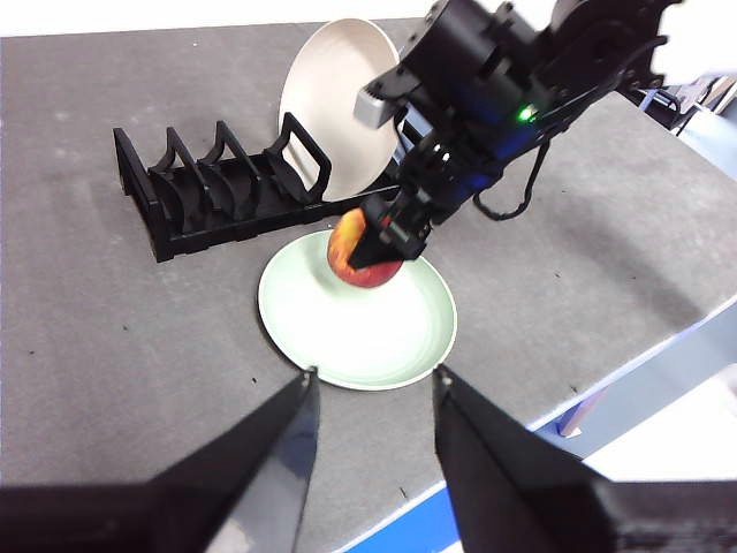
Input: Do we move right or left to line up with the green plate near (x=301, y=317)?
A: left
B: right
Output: A
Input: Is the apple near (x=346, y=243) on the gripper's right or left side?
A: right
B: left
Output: B
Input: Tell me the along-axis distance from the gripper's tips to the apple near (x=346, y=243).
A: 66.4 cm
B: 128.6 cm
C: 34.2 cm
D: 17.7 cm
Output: C
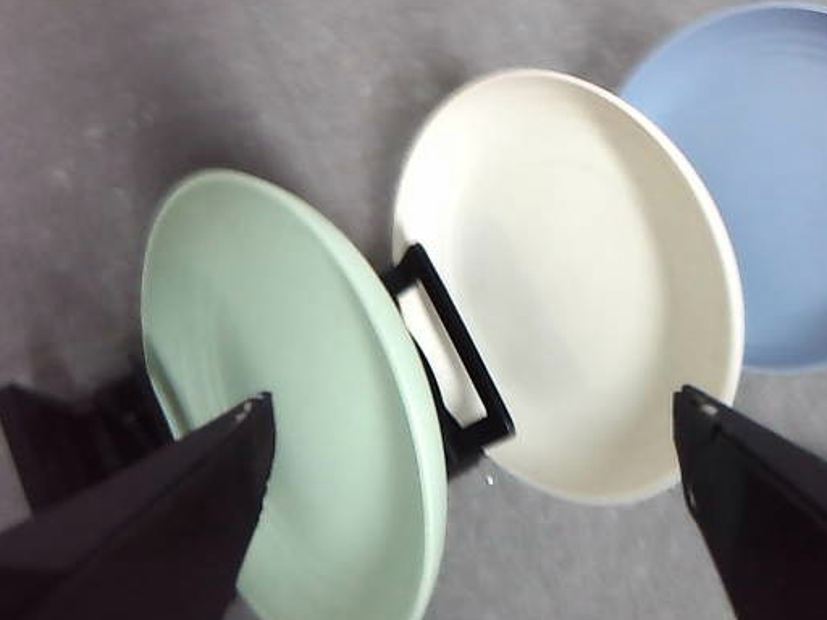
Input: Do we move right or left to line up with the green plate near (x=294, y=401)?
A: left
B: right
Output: A
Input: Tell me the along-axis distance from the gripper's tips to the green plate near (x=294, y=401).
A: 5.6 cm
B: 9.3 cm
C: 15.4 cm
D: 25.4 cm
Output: C
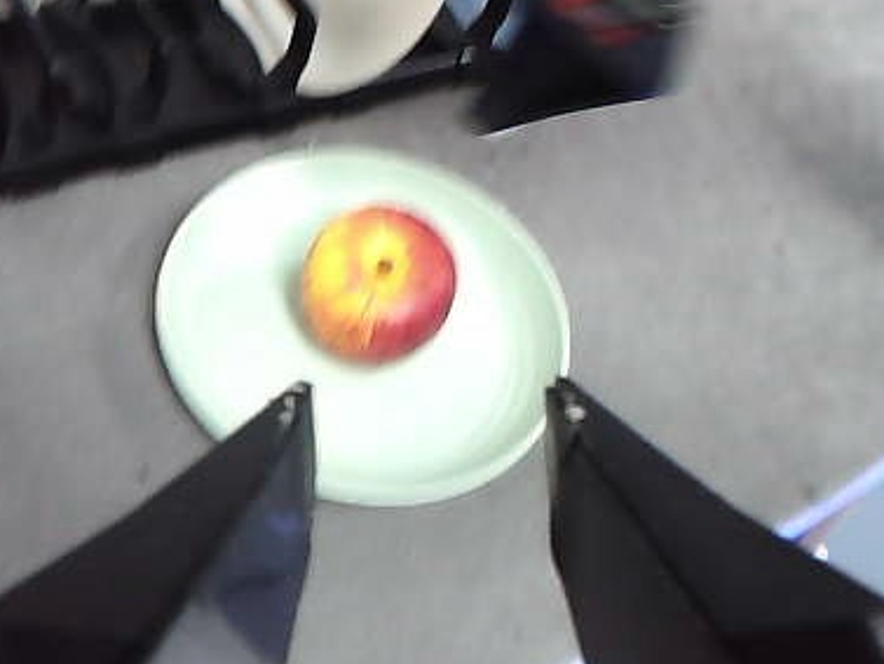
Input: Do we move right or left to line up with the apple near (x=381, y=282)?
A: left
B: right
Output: A
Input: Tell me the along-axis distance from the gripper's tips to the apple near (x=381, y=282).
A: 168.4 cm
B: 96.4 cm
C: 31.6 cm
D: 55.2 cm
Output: C
